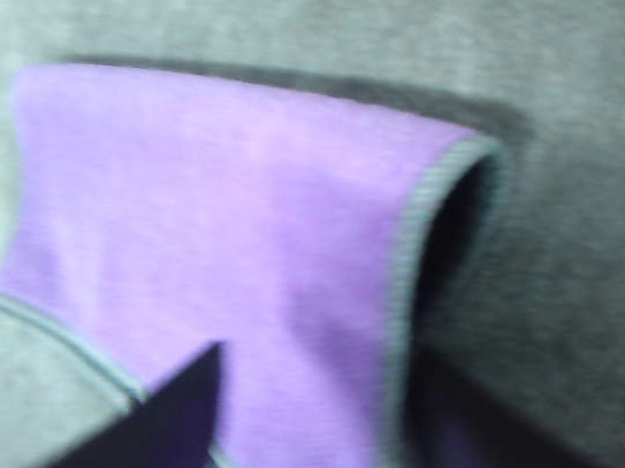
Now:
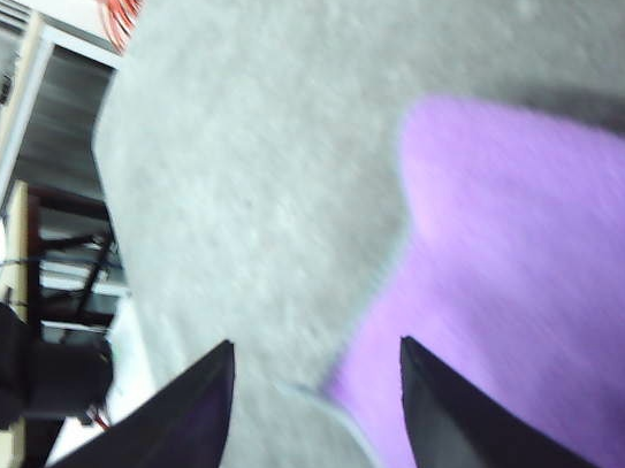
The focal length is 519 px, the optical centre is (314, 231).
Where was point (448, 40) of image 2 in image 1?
[19, 22]
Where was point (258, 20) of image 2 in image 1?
out of view
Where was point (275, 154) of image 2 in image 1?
out of view
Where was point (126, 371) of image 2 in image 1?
out of view
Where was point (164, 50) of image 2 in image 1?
out of view
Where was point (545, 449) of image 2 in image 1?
on the gripper
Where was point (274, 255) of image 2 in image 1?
out of view
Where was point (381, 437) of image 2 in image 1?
[20, 297]
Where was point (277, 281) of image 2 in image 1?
out of view
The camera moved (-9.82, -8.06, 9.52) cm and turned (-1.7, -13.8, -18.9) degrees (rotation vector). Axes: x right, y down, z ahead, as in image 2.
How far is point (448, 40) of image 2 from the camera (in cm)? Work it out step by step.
In image 1: (19, 22)
Lens distortion: small
With the camera's turn undone = (19, 22) rotated by (1.7, 13.8, 18.9) degrees = (239, -37)
Shift in x = 239 − 448 = -209 px
Pixels from centre = 239 − 314 = -75 px
Depth = (focal length × move right − pixels from centre × move ahead) ÷ shift = (519 × (-9.82) − (-75) × 9.52) ÷ (-209) = (-5096.58 − (-714)) ÷ (-209) = -4382.58 ÷ (-209) = 21.0 cm
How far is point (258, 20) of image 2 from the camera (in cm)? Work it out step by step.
In image 1: out of view, so can't triangulate
Depth by eye ≈ 37.2 cm
